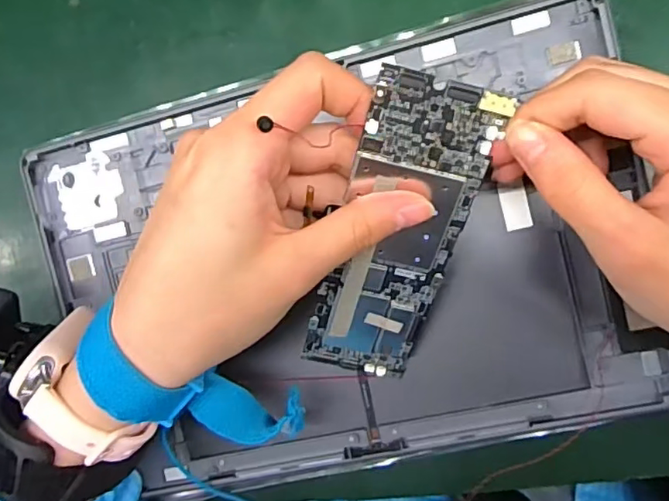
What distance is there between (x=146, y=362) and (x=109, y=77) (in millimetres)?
170

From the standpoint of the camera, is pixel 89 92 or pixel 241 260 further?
pixel 89 92

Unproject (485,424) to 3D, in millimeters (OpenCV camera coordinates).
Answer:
(64, 73, 233)

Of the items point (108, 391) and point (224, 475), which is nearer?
point (108, 391)

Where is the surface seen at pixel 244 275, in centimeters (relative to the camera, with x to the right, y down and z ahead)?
(-2.8, 0.8, 17.0)

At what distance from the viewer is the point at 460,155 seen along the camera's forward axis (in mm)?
187

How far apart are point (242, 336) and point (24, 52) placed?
0.217 meters

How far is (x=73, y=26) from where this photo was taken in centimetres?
28.3

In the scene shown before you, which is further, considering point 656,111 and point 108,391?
point 108,391

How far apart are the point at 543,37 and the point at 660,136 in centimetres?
8.4

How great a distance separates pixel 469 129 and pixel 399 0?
106mm

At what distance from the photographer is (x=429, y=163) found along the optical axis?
18.9cm

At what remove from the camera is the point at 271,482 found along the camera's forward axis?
25.0 centimetres

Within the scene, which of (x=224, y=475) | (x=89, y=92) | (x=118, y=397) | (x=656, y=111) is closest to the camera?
(x=656, y=111)

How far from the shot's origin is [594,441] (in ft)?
0.856

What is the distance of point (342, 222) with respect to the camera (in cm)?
18.2

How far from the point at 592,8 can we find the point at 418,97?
0.093 meters

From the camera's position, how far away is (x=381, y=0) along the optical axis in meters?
0.257

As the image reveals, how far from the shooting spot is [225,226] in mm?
164

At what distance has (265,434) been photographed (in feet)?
0.697

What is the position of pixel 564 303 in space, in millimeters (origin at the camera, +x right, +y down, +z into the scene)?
(94, 22, 228)

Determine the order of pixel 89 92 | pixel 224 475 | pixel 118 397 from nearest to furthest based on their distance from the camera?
pixel 118 397 → pixel 224 475 → pixel 89 92

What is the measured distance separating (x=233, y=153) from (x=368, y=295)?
83 mm
